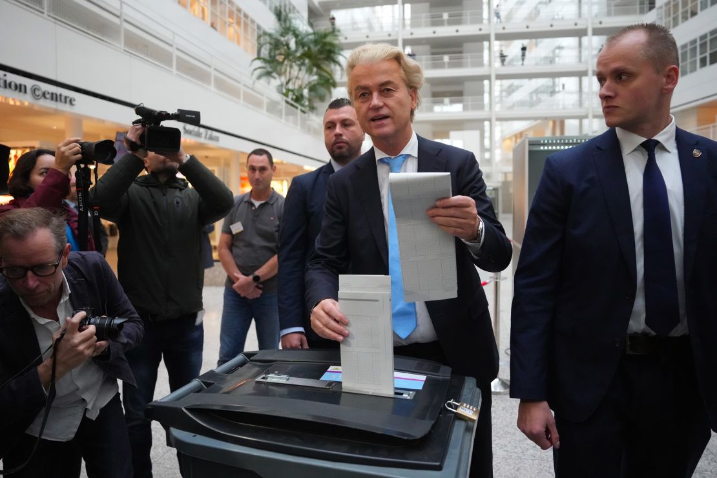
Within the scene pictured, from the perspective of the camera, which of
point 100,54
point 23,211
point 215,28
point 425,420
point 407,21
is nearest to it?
point 425,420

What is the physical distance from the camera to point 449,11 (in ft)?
96.7

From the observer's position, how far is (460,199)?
1199 mm

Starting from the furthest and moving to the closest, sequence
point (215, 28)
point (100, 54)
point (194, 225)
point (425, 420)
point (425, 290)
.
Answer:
point (215, 28), point (100, 54), point (194, 225), point (425, 290), point (425, 420)

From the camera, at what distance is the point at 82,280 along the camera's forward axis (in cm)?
166

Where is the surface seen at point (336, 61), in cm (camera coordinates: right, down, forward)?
(-100, -796, 2189)

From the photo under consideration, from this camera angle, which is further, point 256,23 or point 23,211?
point 256,23

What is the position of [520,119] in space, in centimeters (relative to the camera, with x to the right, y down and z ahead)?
(868, -640, 2616)

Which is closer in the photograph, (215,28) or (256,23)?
(215,28)

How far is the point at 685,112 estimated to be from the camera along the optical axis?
18.9 meters

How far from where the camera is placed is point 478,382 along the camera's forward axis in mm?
1623

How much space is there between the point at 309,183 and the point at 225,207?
59 centimetres

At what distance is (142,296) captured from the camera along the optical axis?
2.39m

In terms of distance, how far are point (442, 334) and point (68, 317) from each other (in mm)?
1189

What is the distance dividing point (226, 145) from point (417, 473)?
46.5 feet

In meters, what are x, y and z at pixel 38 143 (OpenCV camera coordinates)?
(-7.11, -2.13, 10.88)

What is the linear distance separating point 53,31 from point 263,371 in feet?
27.8

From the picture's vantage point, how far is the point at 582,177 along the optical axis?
4.60 ft

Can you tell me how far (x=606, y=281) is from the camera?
134cm

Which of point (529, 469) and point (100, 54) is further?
point (100, 54)

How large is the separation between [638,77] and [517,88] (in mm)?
29527

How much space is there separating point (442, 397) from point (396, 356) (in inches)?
11.6

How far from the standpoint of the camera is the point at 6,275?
1425 mm
